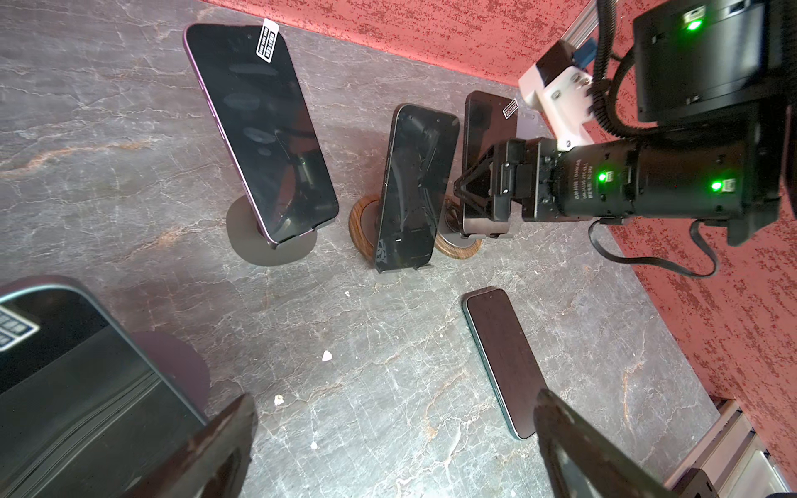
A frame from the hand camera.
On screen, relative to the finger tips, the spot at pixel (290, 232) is higher.
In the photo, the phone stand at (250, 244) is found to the left of the gripper.
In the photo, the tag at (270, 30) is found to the left of the gripper.
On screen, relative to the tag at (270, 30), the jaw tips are lower.
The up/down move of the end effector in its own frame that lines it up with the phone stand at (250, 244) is 0.031 meters down.
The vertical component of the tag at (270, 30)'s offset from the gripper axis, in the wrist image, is 0.130 meters up.
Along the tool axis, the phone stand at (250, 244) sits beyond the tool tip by 0.182 meters.
